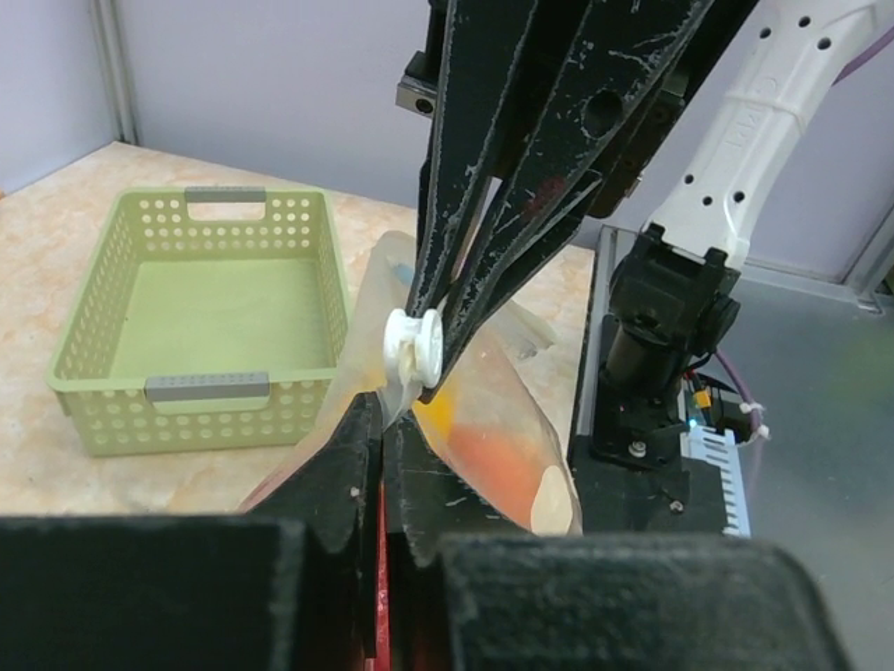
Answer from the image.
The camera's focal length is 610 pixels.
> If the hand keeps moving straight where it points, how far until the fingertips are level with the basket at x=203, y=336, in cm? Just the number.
28.0
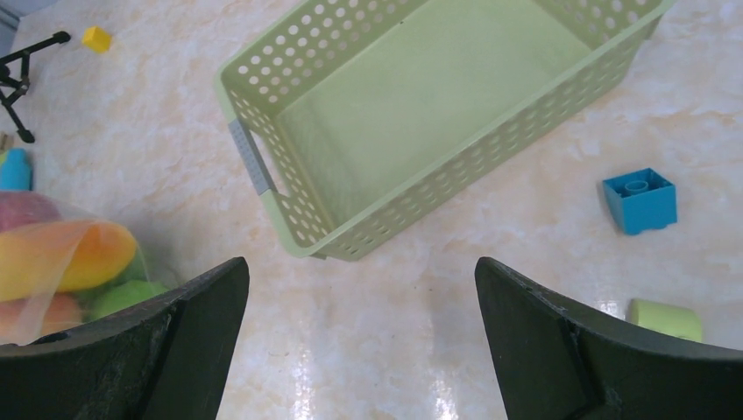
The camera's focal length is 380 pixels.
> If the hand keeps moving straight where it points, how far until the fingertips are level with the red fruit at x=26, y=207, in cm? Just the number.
13.6
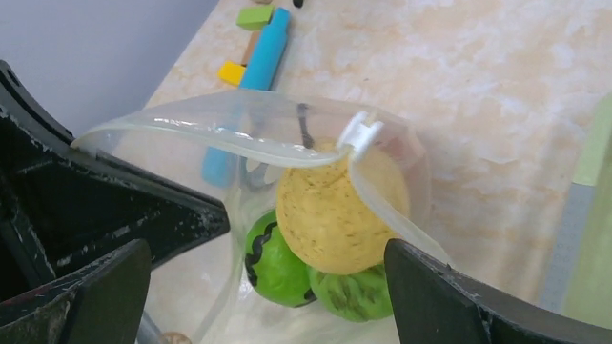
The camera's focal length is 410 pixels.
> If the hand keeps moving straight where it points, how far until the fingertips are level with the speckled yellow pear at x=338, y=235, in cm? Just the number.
3.6
